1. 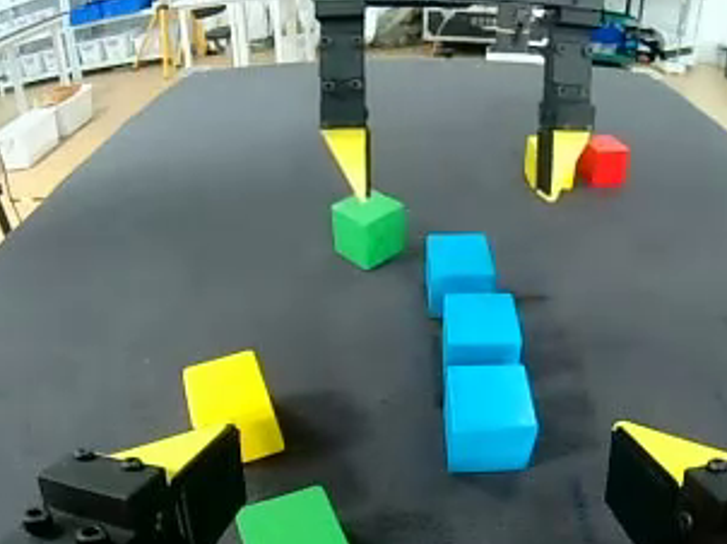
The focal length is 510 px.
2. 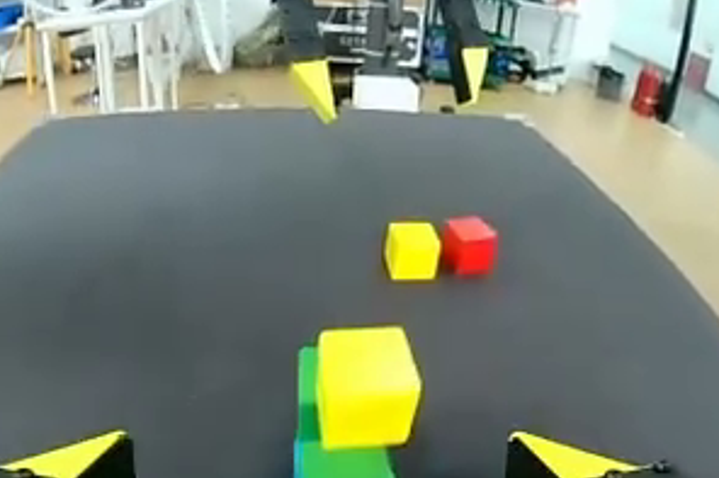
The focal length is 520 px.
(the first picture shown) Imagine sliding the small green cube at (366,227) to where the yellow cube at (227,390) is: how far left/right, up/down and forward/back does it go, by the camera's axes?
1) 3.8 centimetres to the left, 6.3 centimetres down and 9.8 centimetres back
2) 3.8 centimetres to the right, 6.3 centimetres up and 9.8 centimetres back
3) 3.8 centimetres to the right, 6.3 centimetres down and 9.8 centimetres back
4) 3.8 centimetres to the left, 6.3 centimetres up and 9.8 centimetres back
1
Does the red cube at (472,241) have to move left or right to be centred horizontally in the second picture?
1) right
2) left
2
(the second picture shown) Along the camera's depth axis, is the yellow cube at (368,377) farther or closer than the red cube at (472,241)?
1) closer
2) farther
1
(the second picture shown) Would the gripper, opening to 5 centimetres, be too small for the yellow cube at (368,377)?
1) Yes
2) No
2
